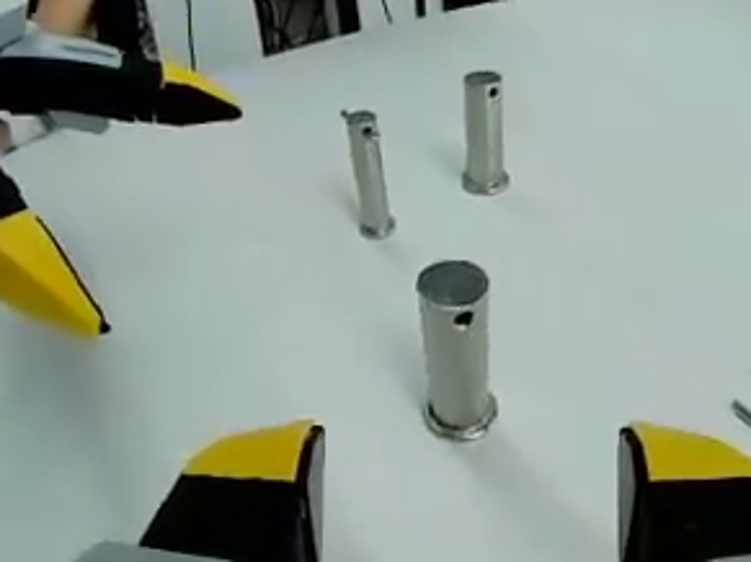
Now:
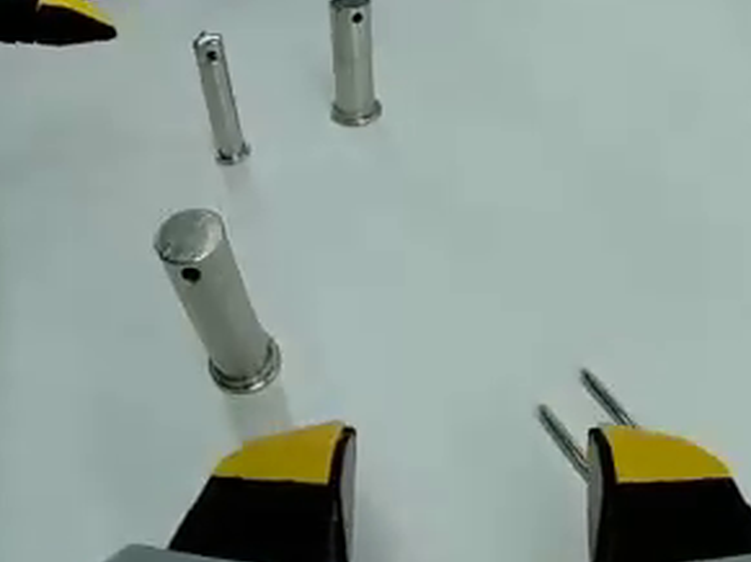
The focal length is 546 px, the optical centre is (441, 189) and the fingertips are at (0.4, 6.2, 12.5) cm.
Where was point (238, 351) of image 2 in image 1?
[469, 400]
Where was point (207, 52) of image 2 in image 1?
[363, 128]
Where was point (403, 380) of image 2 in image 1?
[582, 416]
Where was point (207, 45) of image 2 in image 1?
[361, 121]
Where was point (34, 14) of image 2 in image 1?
[157, 91]
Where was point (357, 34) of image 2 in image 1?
[491, 108]
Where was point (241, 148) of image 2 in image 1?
[388, 221]
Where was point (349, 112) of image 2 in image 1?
[481, 181]
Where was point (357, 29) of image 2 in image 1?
[491, 103]
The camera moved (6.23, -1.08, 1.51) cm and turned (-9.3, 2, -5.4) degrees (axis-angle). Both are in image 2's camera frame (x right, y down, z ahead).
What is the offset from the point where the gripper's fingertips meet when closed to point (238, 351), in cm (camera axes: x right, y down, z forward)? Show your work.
In image 1: (469, 400)
Lens distortion: too large to triangulate
Depth ≈ 15.6 cm
Right of the camera ≈ -6.3 cm
Down from the camera ≈ 5.1 cm
Offset = (right, down, depth) - fingertips = (-6.3, 5.1, 15.6) - (0.4, 6.2, 12.5) = (-6.7, -1.1, 3.1) cm
Between the fingers? no
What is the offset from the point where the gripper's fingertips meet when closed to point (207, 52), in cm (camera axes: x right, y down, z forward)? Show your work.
In image 1: (363, 128)
Lens distortion: too large to triangulate
Depth ≈ 21.4 cm
Right of the camera ≈ -10.0 cm
Down from the camera ≈ -5.9 cm
Offset = (right, down, depth) - fingertips = (-10.0, -5.9, 21.4) - (0.4, 6.2, 12.5) = (-10.4, -12.1, 8.9) cm
Between the fingers? no
